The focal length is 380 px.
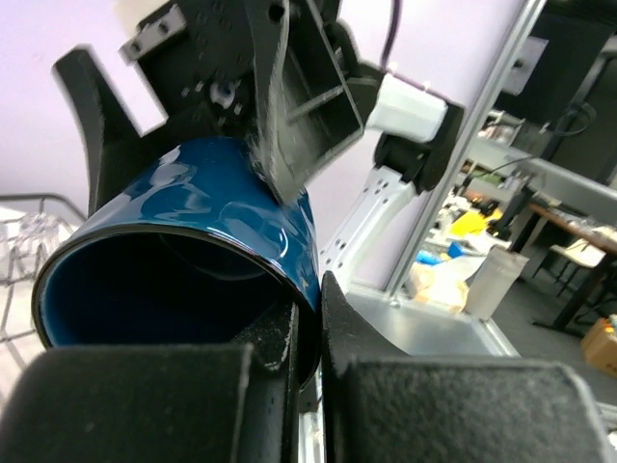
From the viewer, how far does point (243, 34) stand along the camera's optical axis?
0.178 m

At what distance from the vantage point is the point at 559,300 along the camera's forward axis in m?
3.825

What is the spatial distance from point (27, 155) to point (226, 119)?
0.740 meters

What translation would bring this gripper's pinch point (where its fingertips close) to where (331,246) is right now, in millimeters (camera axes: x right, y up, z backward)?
(26, 0, -382)

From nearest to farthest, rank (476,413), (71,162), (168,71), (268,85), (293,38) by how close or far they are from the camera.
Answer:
(476,413), (268,85), (293,38), (168,71), (71,162)

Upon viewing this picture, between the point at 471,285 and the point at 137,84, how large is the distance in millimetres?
872

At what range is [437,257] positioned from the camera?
48.68 inches

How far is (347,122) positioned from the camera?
17.9 centimetres

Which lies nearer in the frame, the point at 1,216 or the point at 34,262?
the point at 34,262

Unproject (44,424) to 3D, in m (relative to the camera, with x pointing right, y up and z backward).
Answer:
(-0.022, -0.016, -0.031)

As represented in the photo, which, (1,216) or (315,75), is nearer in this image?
(315,75)

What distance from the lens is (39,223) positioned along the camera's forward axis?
21.36 inches

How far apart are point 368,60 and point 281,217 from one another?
666 millimetres

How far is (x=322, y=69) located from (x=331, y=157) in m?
0.043

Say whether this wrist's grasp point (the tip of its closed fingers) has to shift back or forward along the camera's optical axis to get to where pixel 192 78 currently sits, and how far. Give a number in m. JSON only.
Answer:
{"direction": "forward", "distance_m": 0.057}

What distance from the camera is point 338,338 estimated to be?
0.275 feet

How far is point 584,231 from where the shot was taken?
2914 millimetres

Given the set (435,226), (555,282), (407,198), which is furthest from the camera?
(555,282)

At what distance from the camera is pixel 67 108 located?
0.702 meters

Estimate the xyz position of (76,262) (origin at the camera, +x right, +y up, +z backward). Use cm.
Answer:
(-7.6, -0.9, -12.0)

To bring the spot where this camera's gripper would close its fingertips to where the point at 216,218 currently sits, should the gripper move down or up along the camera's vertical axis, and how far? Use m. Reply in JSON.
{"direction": "up", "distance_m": 0.023}

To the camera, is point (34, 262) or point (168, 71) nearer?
point (168, 71)

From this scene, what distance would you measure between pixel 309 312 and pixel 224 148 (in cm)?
8.4

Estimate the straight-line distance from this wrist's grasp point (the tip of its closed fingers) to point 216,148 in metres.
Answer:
0.065

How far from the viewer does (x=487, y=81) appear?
28.48 inches

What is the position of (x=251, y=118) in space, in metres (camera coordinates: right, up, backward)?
(-0.034, 0.063, -0.205)

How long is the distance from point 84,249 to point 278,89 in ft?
0.285
